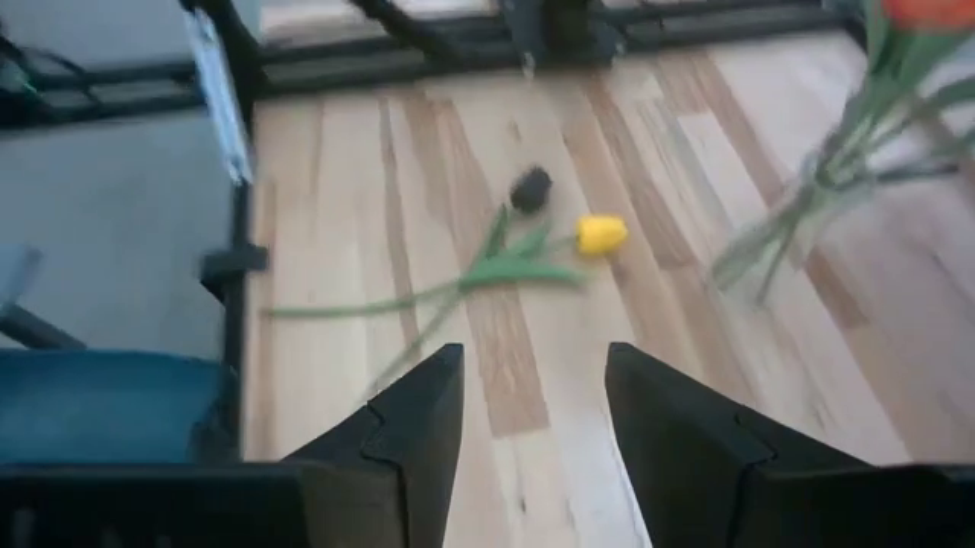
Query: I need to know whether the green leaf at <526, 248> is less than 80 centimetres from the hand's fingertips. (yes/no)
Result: yes
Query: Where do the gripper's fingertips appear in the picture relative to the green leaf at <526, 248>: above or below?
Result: below
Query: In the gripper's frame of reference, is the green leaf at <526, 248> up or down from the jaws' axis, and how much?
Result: down by 7.8 centimetres
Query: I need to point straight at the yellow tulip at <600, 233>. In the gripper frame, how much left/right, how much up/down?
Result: right by 8.6 centimetres, down by 6.1 centimetres
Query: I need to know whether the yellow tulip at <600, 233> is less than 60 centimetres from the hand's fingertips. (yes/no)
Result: yes
